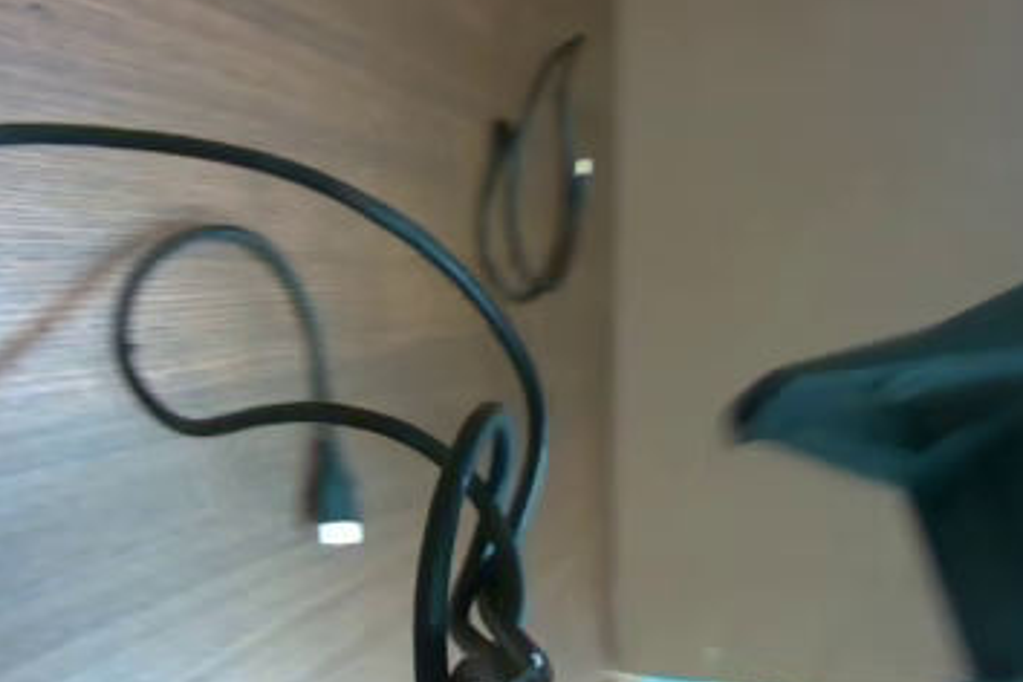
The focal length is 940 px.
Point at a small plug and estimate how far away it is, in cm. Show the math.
Location: (333, 512)
Edge pixels: (317, 434), (340, 544)
Size in the image = √((340 − 317)² + (544 − 434)²) = 112 px
Physical size ≈ 6.1 cm
Depth = focal length × physical size ÷ size in the image = 940 × 6.1 ÷ 112 = 51.2 cm
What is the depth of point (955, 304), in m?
0.846
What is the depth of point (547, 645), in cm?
82.1
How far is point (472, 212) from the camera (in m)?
0.618
